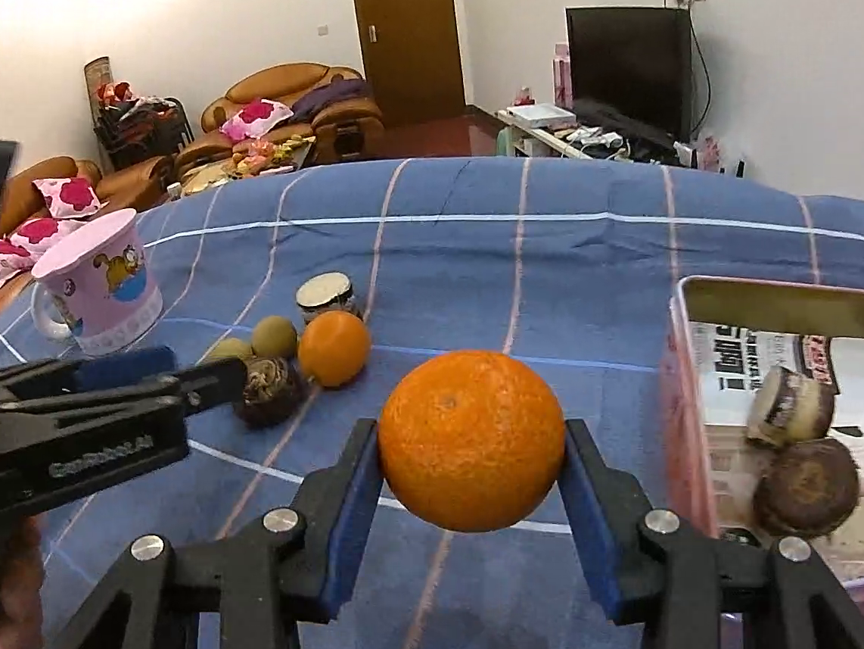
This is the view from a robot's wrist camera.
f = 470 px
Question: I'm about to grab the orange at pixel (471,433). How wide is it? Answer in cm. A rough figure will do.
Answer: About 4 cm across.

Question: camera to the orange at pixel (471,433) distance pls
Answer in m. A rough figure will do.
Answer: I'd estimate 0.10 m.

